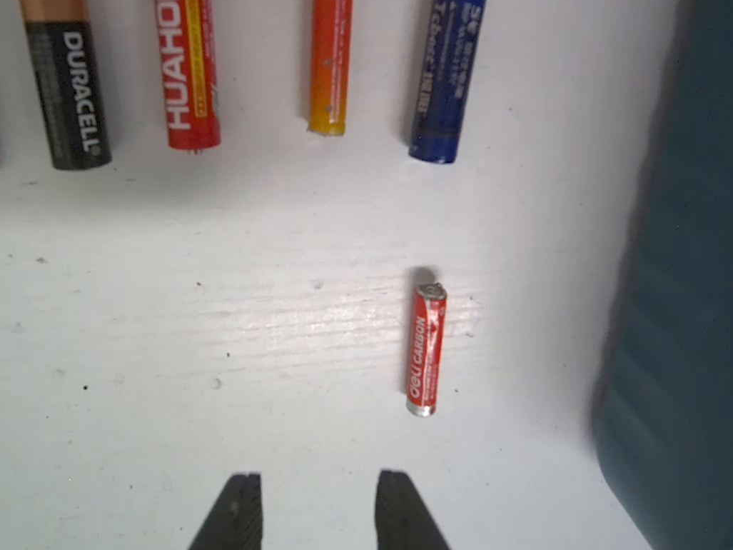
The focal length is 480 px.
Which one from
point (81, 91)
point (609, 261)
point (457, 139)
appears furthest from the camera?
point (609, 261)

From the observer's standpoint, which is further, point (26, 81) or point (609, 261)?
point (609, 261)

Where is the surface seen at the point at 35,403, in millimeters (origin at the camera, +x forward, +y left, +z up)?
(144, 102, -37)

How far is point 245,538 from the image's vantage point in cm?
8.2

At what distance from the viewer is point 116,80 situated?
113 millimetres

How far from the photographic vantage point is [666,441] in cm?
15.5

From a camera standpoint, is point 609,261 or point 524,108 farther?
point 609,261

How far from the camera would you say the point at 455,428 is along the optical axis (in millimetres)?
188

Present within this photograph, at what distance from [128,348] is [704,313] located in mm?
163

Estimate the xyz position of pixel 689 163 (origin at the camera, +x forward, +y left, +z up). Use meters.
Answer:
(0.141, -0.090, 0.030)

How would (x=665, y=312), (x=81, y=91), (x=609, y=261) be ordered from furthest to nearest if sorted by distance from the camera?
(x=609, y=261), (x=665, y=312), (x=81, y=91)

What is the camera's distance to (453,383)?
0.586ft

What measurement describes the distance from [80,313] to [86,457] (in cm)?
5.0

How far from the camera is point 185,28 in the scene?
4.00 inches

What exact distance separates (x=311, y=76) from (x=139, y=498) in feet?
0.472

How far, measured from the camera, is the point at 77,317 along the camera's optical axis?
0.136m

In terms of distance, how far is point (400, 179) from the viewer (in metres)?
0.142

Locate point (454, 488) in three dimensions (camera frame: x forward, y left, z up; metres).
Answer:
(0.200, -0.033, -0.077)

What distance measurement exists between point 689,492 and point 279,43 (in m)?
0.160

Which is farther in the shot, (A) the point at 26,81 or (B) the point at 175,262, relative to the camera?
(B) the point at 175,262

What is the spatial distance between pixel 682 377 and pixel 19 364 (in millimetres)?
192

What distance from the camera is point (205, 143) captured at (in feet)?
0.372
